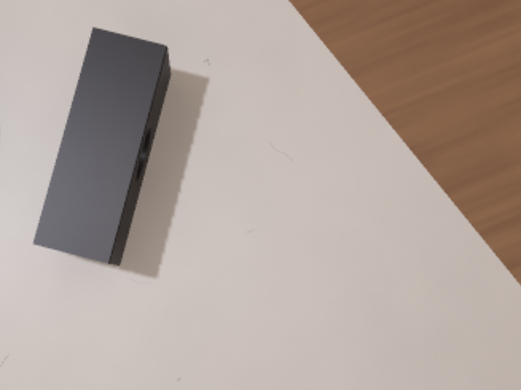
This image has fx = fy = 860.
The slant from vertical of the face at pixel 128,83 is 90 degrees.
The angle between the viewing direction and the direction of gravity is 7 degrees.
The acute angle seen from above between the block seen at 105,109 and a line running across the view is 76 degrees.
